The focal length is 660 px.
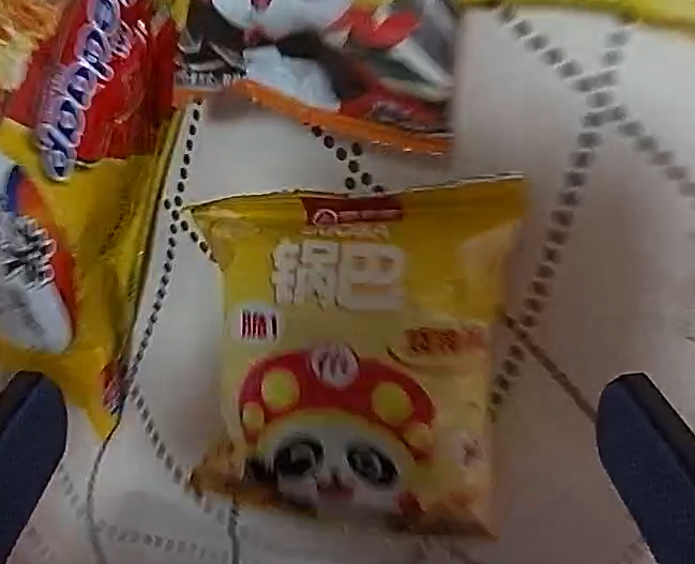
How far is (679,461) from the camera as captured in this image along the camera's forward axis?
0.302ft

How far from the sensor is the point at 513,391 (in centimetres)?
18.8

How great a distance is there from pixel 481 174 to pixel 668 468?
0.104m

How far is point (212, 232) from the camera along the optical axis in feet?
0.654

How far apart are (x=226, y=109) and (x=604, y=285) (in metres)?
0.125

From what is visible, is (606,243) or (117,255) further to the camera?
(117,255)

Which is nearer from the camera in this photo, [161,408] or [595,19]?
[595,19]

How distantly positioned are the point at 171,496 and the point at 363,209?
13.2cm

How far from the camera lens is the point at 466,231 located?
177 mm

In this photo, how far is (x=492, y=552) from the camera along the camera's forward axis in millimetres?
199

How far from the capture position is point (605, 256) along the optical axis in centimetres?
17.3

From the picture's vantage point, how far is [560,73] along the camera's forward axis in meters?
0.164

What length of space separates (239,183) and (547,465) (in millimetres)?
128

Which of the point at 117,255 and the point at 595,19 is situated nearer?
the point at 595,19

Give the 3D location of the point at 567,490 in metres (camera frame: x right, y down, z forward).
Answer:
(0.067, 0.066, 0.188)

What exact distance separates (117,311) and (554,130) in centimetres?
15.3

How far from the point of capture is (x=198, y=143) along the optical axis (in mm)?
201

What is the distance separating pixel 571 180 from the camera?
0.171 metres

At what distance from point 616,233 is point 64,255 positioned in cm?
17.0

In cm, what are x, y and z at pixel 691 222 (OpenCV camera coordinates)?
(9.5, -1.4, 16.4)

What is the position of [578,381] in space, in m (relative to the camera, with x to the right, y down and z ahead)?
(0.067, 0.030, 0.182)
